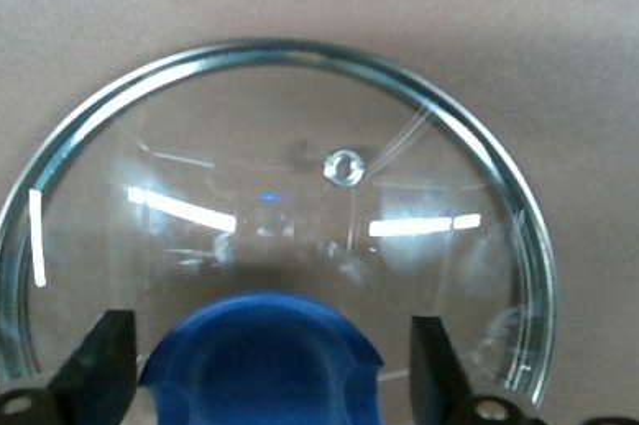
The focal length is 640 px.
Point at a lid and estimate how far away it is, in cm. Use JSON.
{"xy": [304, 168], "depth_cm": 19.5}
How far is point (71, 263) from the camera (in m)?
0.196
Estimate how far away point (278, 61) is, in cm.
18.9
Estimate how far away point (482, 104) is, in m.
0.195
